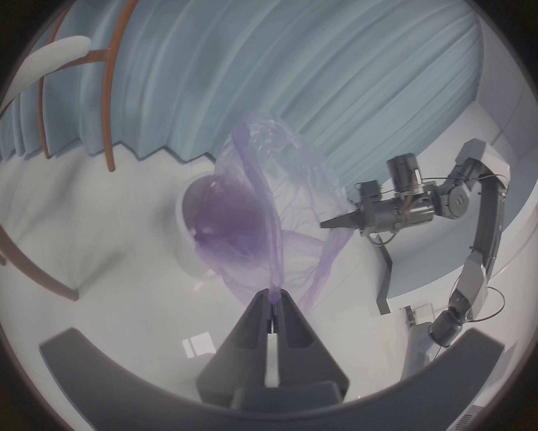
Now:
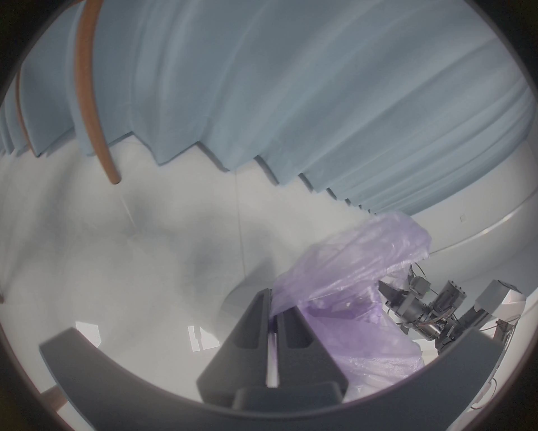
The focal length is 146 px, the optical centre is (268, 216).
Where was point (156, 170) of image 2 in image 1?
[137, 163]
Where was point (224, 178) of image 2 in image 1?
[183, 168]
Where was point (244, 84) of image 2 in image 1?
[187, 106]
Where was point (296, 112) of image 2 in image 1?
[224, 117]
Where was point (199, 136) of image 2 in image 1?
[165, 141]
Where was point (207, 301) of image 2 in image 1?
[169, 235]
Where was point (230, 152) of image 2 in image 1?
[184, 148]
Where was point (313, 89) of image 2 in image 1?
[230, 101]
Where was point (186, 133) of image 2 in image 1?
[156, 138]
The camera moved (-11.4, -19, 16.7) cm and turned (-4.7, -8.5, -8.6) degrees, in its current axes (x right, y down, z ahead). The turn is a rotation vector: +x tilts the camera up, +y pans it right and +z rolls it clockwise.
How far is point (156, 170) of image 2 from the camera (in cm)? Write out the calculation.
In image 1: (137, 163)
Lens distortion: too large to triangulate
Estimated depth ≈ 29.8 cm
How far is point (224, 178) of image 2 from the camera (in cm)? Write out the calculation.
In image 1: (183, 168)
Lens distortion: too large to triangulate
Estimated depth ≈ 40.5 cm
